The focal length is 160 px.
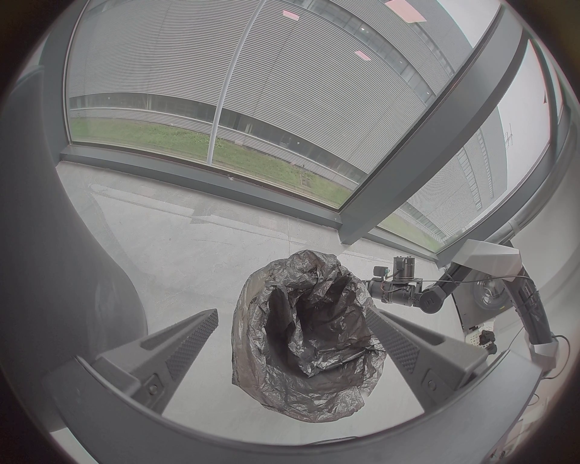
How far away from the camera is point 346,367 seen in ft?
0.692

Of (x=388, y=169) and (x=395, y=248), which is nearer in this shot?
(x=388, y=169)

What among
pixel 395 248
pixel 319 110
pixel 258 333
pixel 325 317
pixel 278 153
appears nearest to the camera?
pixel 258 333

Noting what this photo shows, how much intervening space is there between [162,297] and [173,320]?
6.3 centimetres

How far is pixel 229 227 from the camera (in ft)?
1.624

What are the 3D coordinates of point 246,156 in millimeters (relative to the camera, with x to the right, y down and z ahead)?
(-156, -276, 523)

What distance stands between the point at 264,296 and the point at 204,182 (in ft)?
1.601

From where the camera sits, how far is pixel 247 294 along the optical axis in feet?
0.641

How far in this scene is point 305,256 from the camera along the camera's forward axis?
0.775ft

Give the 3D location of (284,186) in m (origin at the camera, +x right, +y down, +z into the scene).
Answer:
(-0.025, -0.195, 0.640)

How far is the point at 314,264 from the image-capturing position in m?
0.234

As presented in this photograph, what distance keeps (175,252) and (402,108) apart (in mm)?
844

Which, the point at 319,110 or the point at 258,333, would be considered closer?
the point at 258,333

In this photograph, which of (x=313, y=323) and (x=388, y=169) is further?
(x=388, y=169)

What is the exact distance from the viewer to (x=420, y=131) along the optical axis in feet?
1.284

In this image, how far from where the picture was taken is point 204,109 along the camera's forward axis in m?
0.371

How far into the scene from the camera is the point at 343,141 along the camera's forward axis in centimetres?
49.2

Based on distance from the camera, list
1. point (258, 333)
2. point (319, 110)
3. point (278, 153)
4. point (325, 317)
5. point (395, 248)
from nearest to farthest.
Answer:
point (258, 333)
point (325, 317)
point (319, 110)
point (278, 153)
point (395, 248)

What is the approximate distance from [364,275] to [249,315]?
62.9 centimetres

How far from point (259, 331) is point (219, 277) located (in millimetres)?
287

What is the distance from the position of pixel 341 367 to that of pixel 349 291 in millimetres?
140

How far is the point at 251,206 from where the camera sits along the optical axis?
58.9 cm

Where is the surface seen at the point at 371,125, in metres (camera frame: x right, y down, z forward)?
(0.277, -0.368, 0.437)
